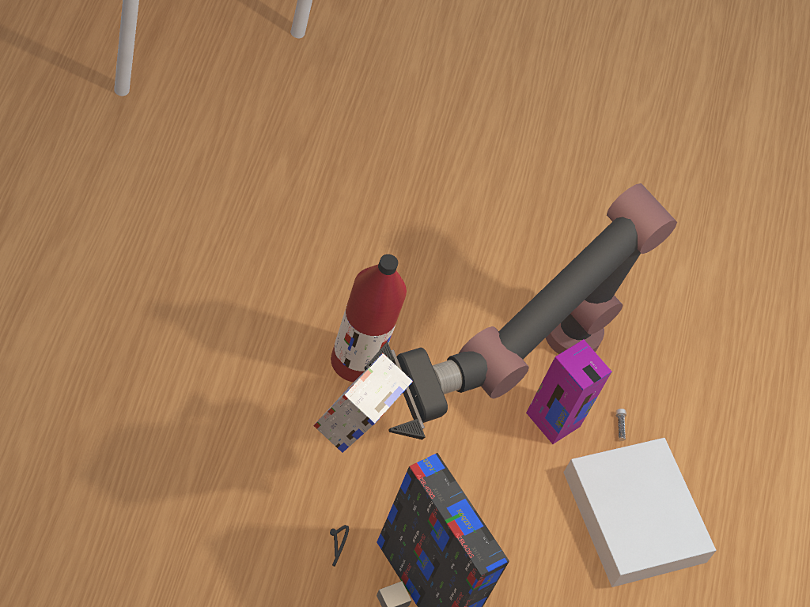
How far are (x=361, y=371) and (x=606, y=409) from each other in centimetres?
44.8

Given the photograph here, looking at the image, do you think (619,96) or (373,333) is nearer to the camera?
(373,333)

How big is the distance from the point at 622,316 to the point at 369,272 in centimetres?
60.1

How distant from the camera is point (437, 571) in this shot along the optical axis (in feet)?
9.095

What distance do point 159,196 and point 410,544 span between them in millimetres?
833

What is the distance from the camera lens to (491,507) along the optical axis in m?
3.021

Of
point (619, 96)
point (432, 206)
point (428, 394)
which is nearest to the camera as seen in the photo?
point (428, 394)

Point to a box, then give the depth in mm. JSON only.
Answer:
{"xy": [638, 511], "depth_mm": 3013}

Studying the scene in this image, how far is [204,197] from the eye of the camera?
10.656 ft

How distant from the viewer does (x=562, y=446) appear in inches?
122.55

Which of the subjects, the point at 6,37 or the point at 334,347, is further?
the point at 6,37

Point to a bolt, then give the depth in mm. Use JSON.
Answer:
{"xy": [621, 423], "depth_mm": 3145}

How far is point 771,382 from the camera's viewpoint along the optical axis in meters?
3.273

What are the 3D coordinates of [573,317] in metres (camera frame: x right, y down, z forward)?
(0.295, 0.024, 3.154)

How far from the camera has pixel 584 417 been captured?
3.110 m

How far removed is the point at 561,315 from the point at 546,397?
0.691 feet

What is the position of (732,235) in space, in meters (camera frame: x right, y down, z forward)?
(0.627, -0.131, 3.443)

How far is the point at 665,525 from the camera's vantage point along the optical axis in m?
3.009

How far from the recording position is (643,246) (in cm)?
294.4
